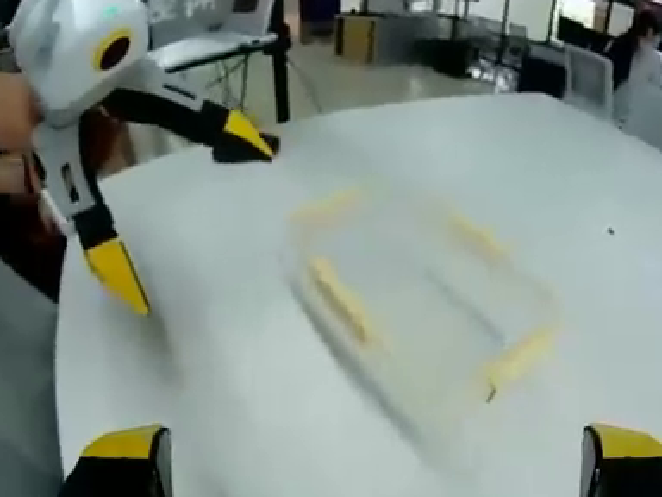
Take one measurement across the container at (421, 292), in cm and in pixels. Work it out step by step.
True size ≈ 13.8 cm
Edges: (340, 359), (481, 230)
Size in pixels = √((481 − 340)² + (359 − 230)²) = 191 px
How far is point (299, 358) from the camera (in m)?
0.25
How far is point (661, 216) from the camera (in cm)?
44.1
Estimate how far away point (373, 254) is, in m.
0.34
